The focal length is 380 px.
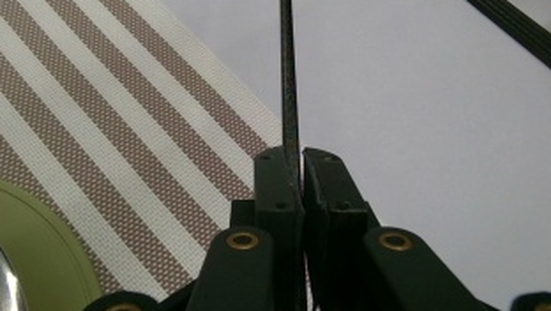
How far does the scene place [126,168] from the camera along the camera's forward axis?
17.1cm

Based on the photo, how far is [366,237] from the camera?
2.88 inches

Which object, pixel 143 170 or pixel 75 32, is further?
pixel 75 32

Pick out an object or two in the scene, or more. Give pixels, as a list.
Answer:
- rod (288, 71)

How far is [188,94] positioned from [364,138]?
9.4 cm

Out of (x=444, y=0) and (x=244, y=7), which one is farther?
(x=444, y=0)

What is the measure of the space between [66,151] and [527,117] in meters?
0.254

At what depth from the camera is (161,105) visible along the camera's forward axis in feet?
0.617

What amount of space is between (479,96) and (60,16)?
0.240 metres

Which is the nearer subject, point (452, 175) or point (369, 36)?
point (452, 175)

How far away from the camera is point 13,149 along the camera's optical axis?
16.5 centimetres

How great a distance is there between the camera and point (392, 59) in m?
0.230

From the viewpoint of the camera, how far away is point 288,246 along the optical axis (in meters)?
0.078

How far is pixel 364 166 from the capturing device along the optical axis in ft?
0.644

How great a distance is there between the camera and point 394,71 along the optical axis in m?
0.227

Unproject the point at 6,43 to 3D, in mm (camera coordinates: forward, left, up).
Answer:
(186, 134, 56)

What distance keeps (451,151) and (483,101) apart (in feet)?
0.148

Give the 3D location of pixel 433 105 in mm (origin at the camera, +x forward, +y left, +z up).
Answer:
(222, -90, 29)
